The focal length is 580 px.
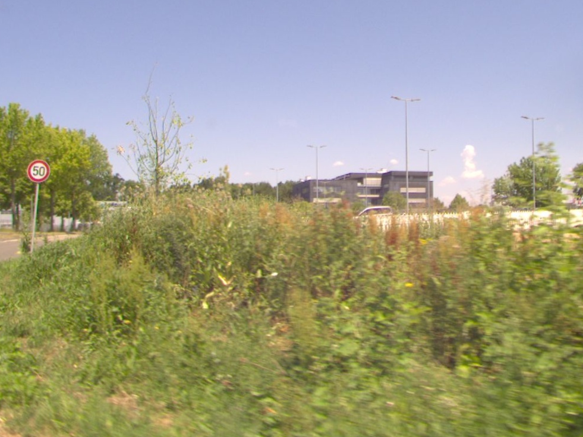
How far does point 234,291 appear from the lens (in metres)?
8.23

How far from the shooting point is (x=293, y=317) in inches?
268

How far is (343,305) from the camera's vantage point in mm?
6582

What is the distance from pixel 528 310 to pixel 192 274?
16.4 feet

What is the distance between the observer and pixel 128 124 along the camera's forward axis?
581 inches

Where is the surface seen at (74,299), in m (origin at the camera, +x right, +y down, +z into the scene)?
(-2.72, 0.98, 7.64)

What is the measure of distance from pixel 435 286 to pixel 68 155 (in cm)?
5081

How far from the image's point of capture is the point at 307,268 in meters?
6.66

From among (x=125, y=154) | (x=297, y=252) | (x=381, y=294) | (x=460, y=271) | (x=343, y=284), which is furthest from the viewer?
(x=125, y=154)

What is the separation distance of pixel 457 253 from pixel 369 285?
94 cm

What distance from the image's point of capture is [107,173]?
221 ft

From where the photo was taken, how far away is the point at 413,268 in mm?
6981

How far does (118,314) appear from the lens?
22.2ft

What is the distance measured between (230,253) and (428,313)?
3342mm

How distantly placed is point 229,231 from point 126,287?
1661mm

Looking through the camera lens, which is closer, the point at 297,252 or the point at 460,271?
the point at 460,271

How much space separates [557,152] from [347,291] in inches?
112

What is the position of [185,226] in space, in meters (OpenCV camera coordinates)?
(-1.52, 0.11, 8.65)

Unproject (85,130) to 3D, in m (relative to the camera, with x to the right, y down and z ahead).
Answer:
(-22.55, -9.34, 66.61)

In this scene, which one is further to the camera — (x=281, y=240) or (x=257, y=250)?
(x=281, y=240)

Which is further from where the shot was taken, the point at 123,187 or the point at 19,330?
the point at 123,187

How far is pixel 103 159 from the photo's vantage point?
221 ft

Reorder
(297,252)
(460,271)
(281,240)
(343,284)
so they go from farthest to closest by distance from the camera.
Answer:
(281,240)
(297,252)
(343,284)
(460,271)
